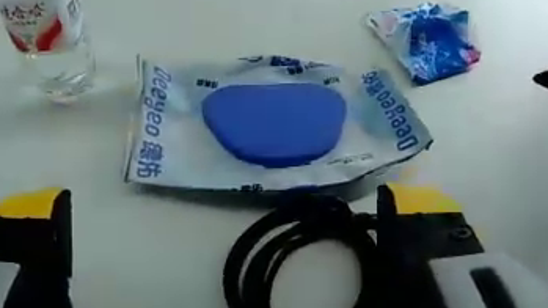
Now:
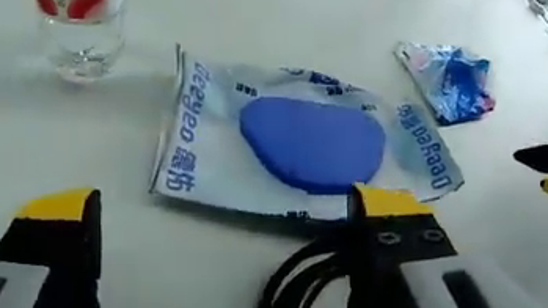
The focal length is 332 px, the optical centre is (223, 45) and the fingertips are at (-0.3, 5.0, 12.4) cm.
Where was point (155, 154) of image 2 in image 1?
[126, 150]
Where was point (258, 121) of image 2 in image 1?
[218, 110]
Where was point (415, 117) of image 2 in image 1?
[380, 82]
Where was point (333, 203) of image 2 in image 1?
[291, 174]
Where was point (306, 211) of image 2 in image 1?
[260, 183]
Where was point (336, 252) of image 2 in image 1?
[300, 221]
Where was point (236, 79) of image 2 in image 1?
[196, 75]
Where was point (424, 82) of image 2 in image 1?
[395, 45]
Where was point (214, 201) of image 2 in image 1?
[178, 183]
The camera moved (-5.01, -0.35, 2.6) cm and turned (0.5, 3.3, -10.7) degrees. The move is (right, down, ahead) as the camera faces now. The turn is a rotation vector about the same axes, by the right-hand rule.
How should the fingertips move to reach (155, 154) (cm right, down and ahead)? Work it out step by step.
Match in image 1: (126, 150)
Lens distortion: too large to triangulate
Depth ≈ 19.4 cm
Right of the camera ≈ -4.2 cm
Down from the camera ≈ 6.8 cm
From the fingertips = (right, down, depth) − fingertips = (-4.2, 6.8, 19.4) − (-0.3, 5.0, 12.4) = (-3.9, 1.8, 7.0) cm
Between the fingers? no
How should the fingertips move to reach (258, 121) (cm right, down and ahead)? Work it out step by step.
Match in image 1: (218, 110)
Lens distortion: small
Corrected for the turn = (218, 110) rotated by (-0.5, -3.3, 10.7) degrees = (187, 109)
Parallax in x = 187 − 258 = -71 px
Pixels from centre = 187 − 223 = -36 px
Depth = (focal length × move right − pixels from centre × move ahead) ÷ parallax = (332 × (-5.01) − (-36) × 2.6) ÷ (-71) = (-1663.32 − (-93.6)) ÷ (-71) = -1569.72 ÷ (-71) = 22.1 cm
Right of the camera ≈ 2.4 cm
Down from the camera ≈ 5.2 cm
From the fingertips = (right, down, depth) − fingertips = (2.4, 5.2, 22.1) − (-0.3, 5.0, 12.4) = (2.7, 0.2, 9.7) cm
Between the fingers? no
